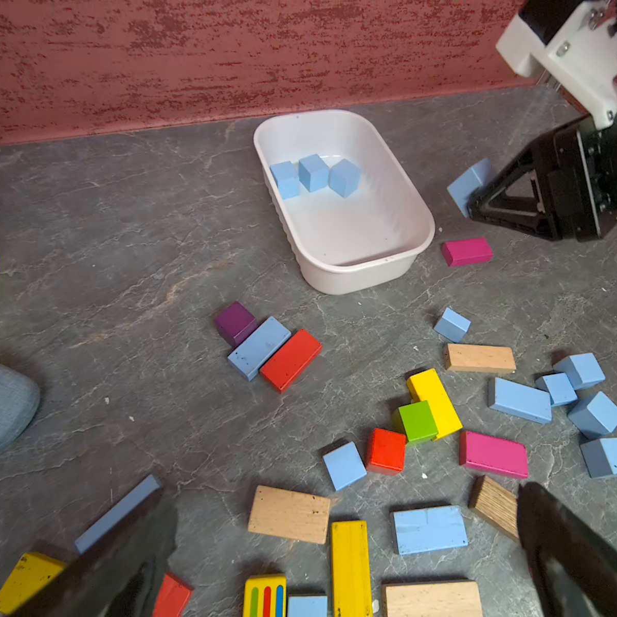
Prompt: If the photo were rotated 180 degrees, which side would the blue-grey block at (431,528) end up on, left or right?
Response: left

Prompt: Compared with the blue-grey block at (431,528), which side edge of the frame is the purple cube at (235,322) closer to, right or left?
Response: left

